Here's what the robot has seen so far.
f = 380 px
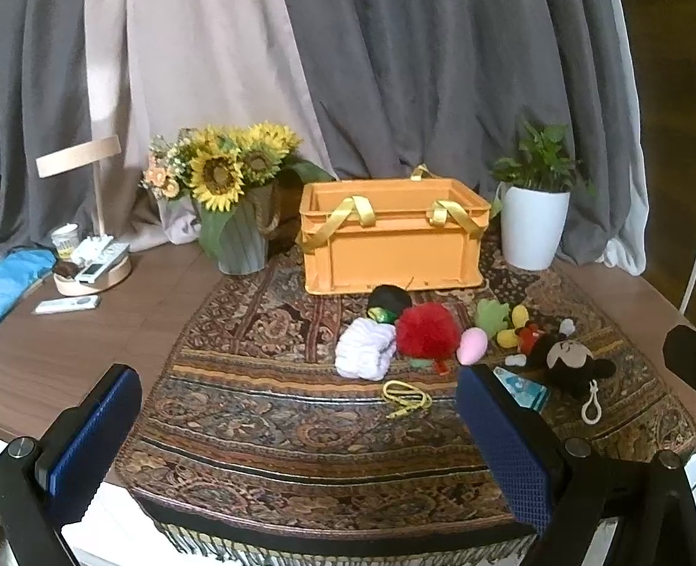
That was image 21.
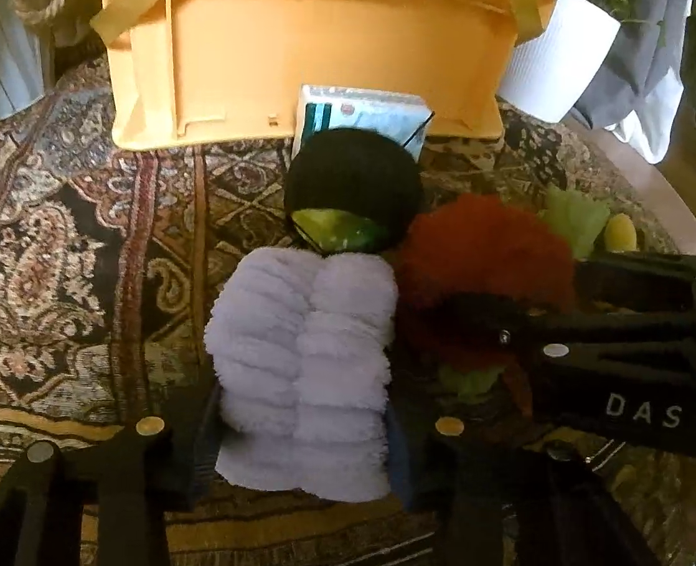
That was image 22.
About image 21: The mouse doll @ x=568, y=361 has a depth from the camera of 381 mm.
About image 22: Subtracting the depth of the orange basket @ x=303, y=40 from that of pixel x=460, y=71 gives 52 mm.
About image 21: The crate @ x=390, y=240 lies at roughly 577 mm from the camera.
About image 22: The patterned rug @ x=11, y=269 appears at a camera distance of 136 mm.
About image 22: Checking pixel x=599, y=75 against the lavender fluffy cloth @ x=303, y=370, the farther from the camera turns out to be pixel x=599, y=75.
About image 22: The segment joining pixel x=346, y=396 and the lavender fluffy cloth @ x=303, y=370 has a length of 14 mm.
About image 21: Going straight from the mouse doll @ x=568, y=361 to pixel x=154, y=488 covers 454 mm.
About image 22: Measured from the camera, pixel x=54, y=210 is 161 mm away.
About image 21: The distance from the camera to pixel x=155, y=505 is 294 mm.
